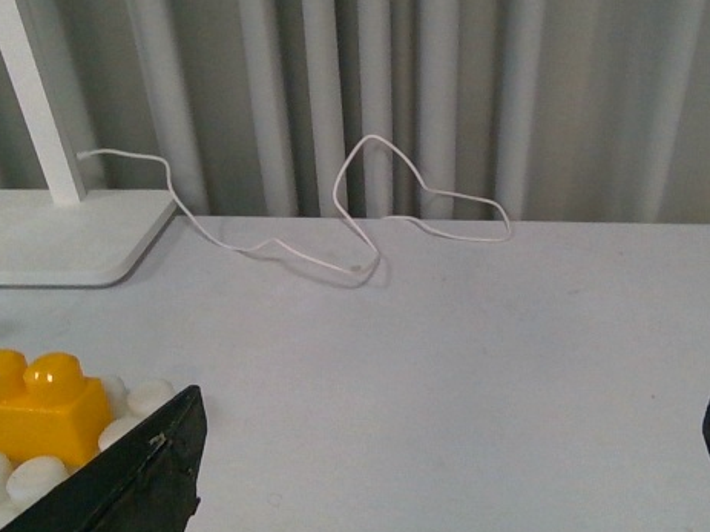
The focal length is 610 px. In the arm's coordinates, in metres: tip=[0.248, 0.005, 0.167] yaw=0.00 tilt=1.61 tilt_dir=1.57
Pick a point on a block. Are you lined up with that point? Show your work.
Block: pixel (36, 410)
Going straight down, the gripper lands: below the picture
Error right in the picture ~ -0.188 m
Error up in the picture ~ 0.154 m
Picture right, in the arm's axes = (cos(yaw), sin(yaw)) = (cos(0.00), sin(0.00)) = (1.000, 0.000)
Picture up, in the arm's axes = (-sin(yaw), cos(yaw)) = (0.000, 1.000)
Move = error right * picture right + error up * picture up = -0.188 * (1.000, 0.000) + 0.154 * (0.000, 1.000) = (-0.188, 0.154) m
Target = tip + move = (0.248, 0.005) + (-0.188, 0.154) = (0.060, 0.159) m
Distance to move = sqrt((-0.188)**2 + 0.154**2) = 0.243 m
Lined up (within 0.02 m)? 0.243 >= 0.02, so no
